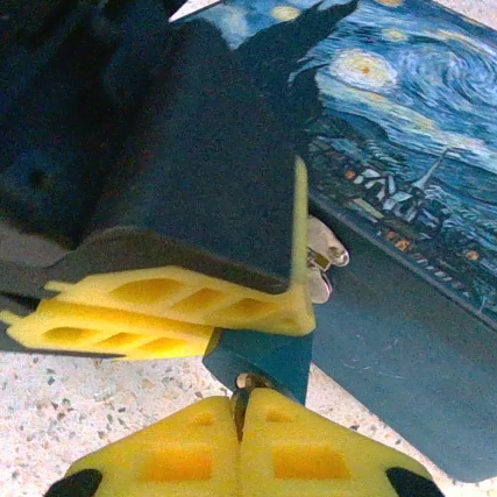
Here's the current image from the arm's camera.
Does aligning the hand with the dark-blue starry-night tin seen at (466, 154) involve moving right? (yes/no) yes
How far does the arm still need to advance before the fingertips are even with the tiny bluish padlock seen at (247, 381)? 1.0 cm
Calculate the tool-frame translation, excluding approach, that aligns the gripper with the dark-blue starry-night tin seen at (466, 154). right 6.5 cm, up 3.9 cm
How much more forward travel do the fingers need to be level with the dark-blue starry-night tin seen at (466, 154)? 6.2 cm
